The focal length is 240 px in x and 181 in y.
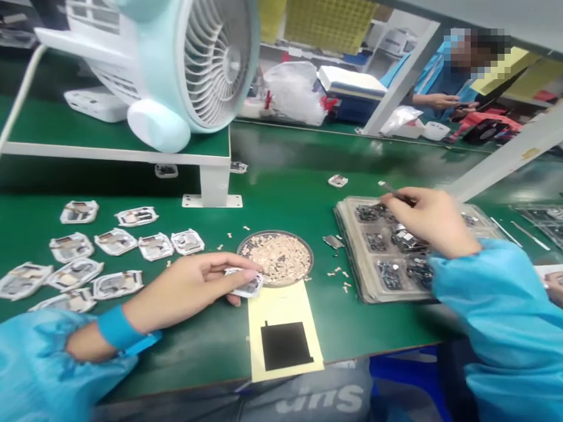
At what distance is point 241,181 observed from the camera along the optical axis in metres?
0.914

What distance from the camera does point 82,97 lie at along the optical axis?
306mm

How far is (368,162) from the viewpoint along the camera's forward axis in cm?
98.5

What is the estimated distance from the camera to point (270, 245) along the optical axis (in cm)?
37.8

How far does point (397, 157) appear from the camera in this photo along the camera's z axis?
995mm

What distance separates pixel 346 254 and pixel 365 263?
5.5 cm

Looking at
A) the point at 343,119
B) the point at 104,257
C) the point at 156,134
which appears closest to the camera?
the point at 156,134

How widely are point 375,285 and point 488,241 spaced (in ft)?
0.521

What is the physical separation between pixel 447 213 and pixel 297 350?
28.8 cm

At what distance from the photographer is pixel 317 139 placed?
0.815 m

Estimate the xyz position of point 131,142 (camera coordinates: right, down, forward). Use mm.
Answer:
(-192, -116, 319)

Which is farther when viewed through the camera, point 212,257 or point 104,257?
point 104,257

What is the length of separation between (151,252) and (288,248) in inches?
7.78

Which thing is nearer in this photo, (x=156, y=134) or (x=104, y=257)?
(x=156, y=134)

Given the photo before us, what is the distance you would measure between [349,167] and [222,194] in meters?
0.763

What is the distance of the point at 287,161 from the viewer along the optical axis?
0.892 metres

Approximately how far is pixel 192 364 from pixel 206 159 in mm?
315

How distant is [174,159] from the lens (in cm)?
31.2

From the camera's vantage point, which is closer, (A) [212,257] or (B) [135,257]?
(A) [212,257]

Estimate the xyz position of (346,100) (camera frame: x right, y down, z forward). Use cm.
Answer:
(21.5, -48.3, 77.8)

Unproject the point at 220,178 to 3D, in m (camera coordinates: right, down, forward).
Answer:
(-0.090, -0.064, 0.358)

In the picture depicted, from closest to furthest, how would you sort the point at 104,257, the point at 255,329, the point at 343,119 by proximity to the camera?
the point at 255,329
the point at 104,257
the point at 343,119

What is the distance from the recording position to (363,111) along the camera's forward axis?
808 mm
